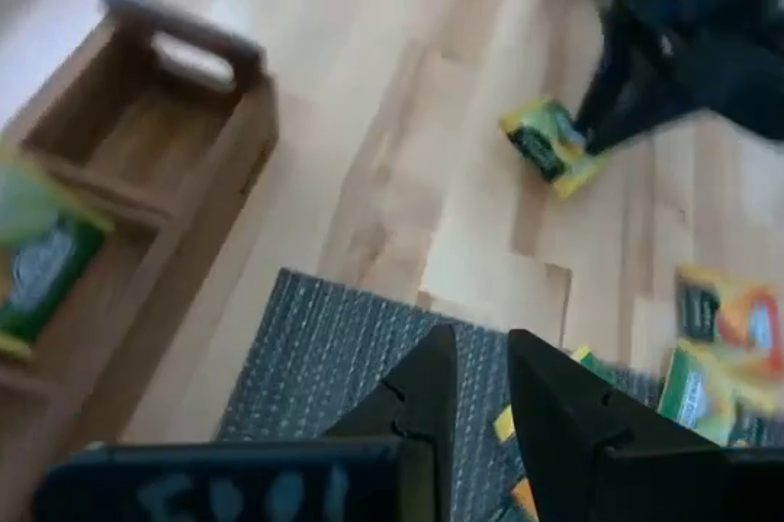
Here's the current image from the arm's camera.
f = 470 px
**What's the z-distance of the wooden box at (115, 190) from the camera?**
about 20.6 cm

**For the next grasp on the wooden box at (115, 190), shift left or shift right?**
left

